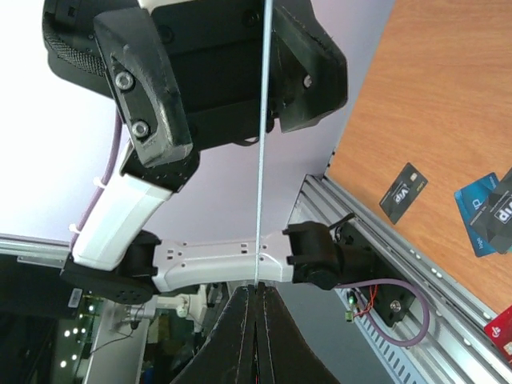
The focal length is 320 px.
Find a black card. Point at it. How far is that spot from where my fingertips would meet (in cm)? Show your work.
Where the fingertips would meet: at (255, 301), depth ≈ 9.5 cm
Black card: at (410, 183), depth ≈ 46.7 cm
Forward = object depth - fingertip depth = 46.7 - 9.5 = 37.2 cm
Right of the fingertips ≈ 23.3 cm
Down from the fingertips ≈ -4.3 cm
Total distance = √(forward² + right² + down²) = √(37.2² + 23.3² + (-4.3)²) = 44.1 cm
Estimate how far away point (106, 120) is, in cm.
59.4
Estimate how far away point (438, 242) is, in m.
0.403
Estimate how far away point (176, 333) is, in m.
4.923
